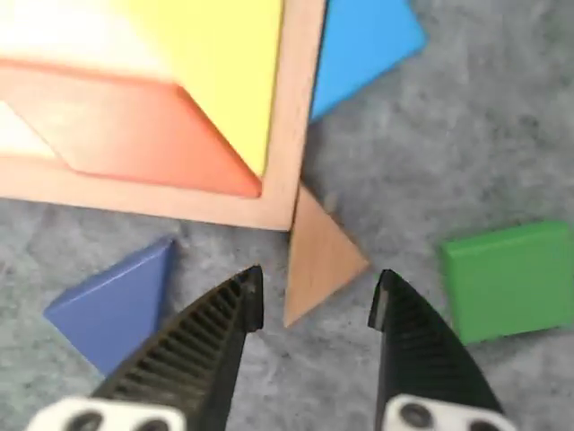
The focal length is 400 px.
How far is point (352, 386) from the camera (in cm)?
14.8
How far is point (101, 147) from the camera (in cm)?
10.4
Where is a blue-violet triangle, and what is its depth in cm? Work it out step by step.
Pixel: (117, 302)
Endpoints: (72, 345), (176, 248)
Apparent size = √((176 − 72)² + (345 − 248)²) = 142 px
Actual size ≈ 4.5 cm
Distance from the camera = focal length × actual size / apparent size = 400 × 4.5 / 142 = 12.7 cm
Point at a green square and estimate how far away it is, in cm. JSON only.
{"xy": [512, 279], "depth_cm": 12.2}
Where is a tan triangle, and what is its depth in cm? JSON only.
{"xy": [319, 257], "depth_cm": 11.9}
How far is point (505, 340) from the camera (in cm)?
14.0
